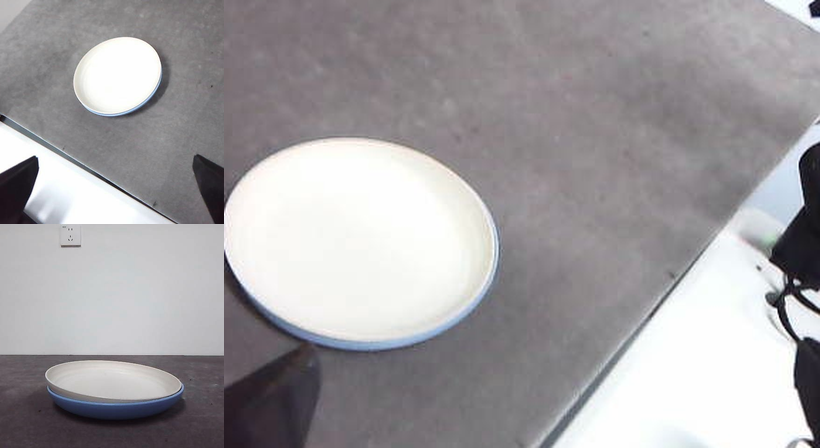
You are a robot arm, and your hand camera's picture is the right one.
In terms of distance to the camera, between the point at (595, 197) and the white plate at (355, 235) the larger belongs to the point at (595, 197).
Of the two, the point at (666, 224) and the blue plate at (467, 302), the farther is the point at (666, 224).
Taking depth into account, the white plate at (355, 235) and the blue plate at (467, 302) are 11.3 cm apart.
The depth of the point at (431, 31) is 75.9 cm.
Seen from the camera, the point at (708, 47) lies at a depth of 88.1 cm.
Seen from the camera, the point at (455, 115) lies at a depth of 67.1 cm.
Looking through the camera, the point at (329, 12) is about 73.9 cm away.
